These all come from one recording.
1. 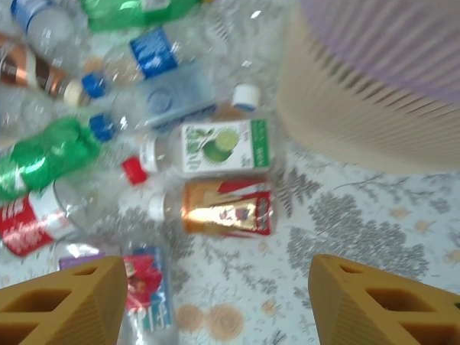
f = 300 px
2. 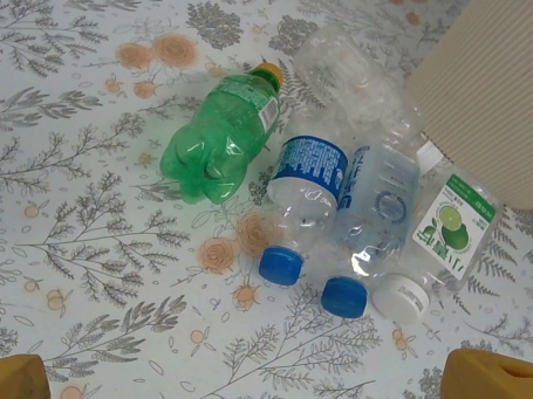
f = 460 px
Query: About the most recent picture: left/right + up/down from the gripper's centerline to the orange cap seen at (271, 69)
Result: right: 1.0 inches, up: 0.1 inches
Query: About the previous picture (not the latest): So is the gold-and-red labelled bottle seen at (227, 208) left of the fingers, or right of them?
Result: right
